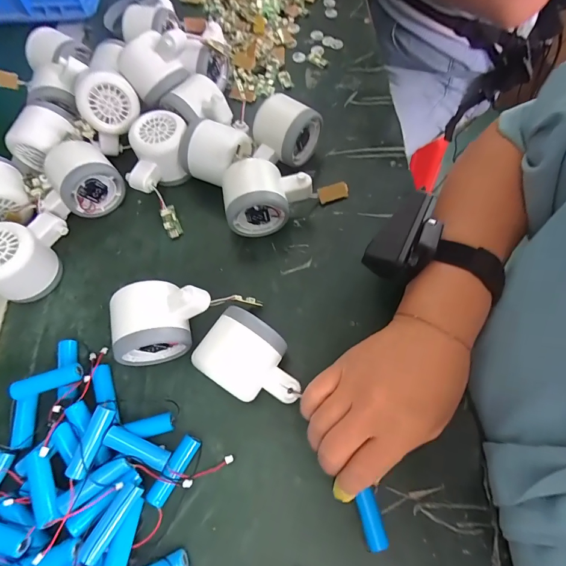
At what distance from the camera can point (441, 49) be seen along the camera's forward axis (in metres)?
0.612

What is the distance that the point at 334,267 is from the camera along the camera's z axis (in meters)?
0.335

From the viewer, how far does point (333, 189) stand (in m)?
0.361

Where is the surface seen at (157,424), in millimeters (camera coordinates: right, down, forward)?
(-99, 112, 274)

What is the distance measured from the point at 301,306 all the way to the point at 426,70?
0.582 m

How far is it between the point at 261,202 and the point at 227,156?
0.066m

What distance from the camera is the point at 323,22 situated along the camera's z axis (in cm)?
48.2

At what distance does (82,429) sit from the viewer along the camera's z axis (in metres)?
0.265

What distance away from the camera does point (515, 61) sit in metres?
0.606

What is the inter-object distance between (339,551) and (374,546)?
0.094ft

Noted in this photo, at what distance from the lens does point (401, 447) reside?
0.712ft

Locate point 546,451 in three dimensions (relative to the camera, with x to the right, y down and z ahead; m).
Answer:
(0.160, 0.102, 0.210)

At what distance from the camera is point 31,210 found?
0.340 meters

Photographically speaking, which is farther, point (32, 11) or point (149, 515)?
point (32, 11)

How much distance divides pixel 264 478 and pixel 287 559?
0.054 m

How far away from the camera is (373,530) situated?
0.793 feet

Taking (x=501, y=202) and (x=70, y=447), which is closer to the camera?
(x=70, y=447)

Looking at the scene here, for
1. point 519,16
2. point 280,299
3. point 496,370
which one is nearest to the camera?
point 496,370

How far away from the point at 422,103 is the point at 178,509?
0.730 m

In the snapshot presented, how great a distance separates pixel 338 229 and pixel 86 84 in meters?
0.283

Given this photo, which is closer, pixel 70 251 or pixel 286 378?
pixel 286 378

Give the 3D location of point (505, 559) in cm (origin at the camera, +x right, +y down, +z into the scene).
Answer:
(15.3, 19.0, 23.8)

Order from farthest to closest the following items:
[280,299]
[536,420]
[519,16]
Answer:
[519,16] > [280,299] > [536,420]
